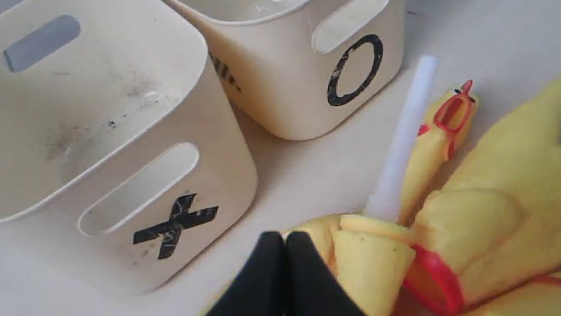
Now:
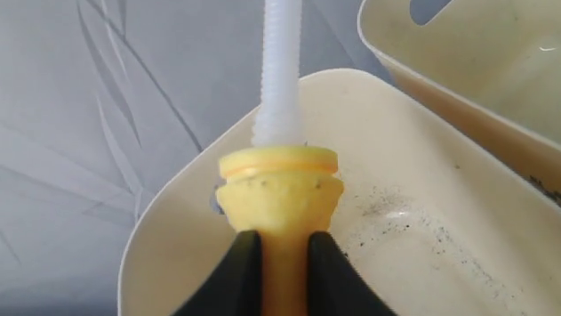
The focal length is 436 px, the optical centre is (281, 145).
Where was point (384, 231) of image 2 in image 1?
[142, 107]
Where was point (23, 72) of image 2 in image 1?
out of view
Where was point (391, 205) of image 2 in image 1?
[148, 88]
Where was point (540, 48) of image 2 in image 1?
[258, 6]
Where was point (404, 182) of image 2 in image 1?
[151, 66]
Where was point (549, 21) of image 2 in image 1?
out of view
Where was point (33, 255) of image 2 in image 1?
out of view
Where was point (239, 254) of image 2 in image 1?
on the gripper
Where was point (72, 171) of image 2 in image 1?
out of view
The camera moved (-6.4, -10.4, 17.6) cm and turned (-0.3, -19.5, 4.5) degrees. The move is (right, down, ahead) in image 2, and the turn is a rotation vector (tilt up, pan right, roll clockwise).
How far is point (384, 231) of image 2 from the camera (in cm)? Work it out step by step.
Match in image 1: (142, 107)
Lens distortion: small
Corrected for the turn = (142, 107) rotated by (0.3, 19.5, -4.5) degrees = (292, 111)
Disparity in y = 111 - 231 = -120 px
Pixels from centre = 111 - 145 = -34 px
Depth = (focal length · move down - pixels from centre · move ahead) / disparity = (436 · (-10.4) - (-34) · 17.6) / (-120) = (-4534.4 - (-598.4)) / (-120) = -3936 / (-120) = 32.8 cm
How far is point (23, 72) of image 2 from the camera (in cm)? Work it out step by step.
Match in image 1: out of view, so can't triangulate
Depth by eye ≈ 32.6 cm
